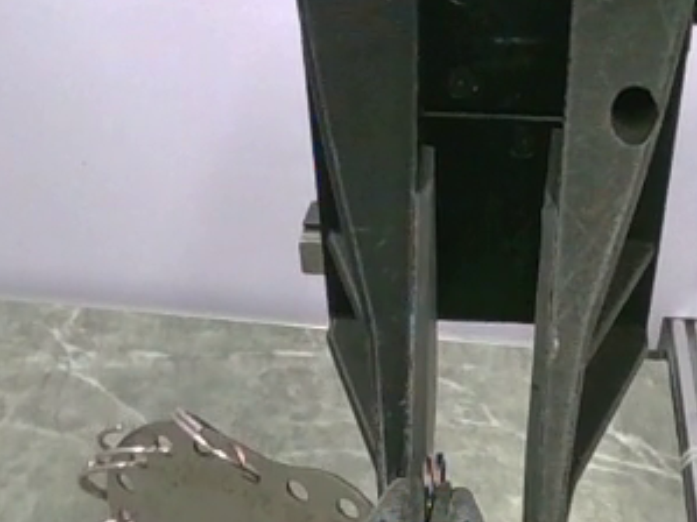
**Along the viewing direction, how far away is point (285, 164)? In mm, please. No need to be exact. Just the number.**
839

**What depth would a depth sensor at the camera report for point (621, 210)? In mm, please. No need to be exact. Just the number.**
165

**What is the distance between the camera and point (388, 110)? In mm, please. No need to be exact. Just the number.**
172

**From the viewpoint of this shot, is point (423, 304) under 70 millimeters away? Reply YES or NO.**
NO.

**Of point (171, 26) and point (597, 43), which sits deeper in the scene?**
point (171, 26)

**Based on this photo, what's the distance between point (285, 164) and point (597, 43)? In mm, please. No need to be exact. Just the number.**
679

